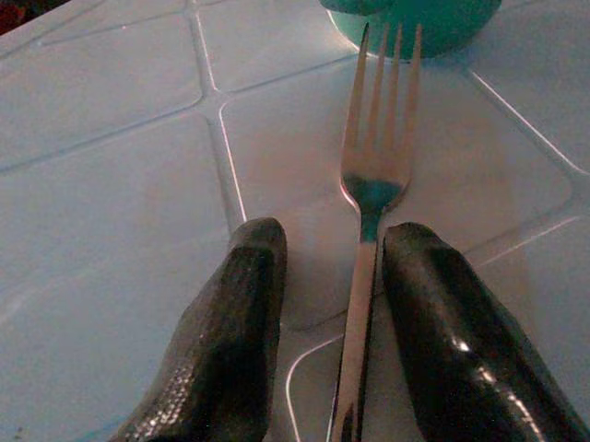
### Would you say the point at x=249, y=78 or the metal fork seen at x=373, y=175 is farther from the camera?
The point at x=249, y=78 is further.

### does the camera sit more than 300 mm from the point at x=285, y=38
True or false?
False.

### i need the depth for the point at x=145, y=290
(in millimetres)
108 mm or so.

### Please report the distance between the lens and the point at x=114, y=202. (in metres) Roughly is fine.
Roughly 0.13 m from the viewpoint.

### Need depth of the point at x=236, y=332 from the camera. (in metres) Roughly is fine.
The point at x=236, y=332 sits about 0.06 m away.

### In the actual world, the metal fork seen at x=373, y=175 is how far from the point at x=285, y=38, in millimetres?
It's about 94 mm.

